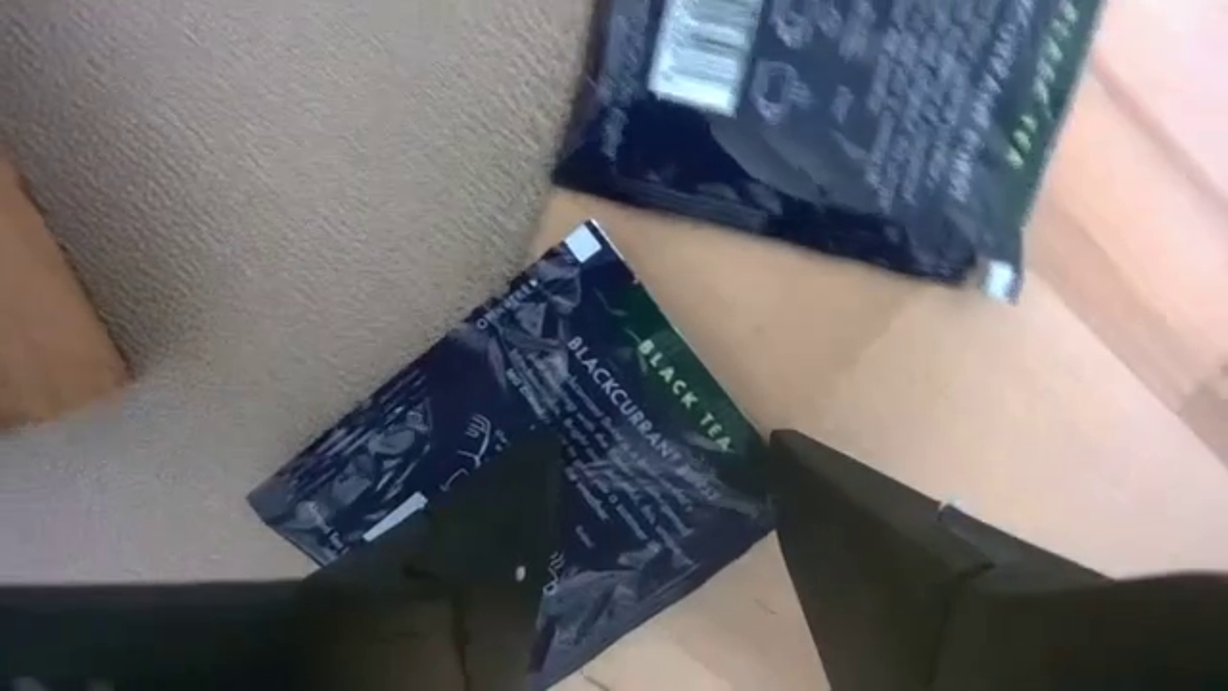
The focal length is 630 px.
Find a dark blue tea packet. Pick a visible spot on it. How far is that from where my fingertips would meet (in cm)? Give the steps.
Where the fingertips would meet: pixel (670, 454), depth ≈ 10.9 cm
Dark blue tea packet: pixel (837, 125), depth ≈ 8.9 cm
Ahead = object depth - fingertip depth = 8.9 - 10.9 = -2.0 cm
Right of the fingertips ≈ 2.2 cm
Down from the fingertips ≈ -5.1 cm
Distance = √(ahead² + right² + down²) = √((-2.0)² + 2.2² + (-5.1)²) = 5.9 cm
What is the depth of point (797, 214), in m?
0.093
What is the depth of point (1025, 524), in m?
0.109
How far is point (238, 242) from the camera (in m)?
0.093
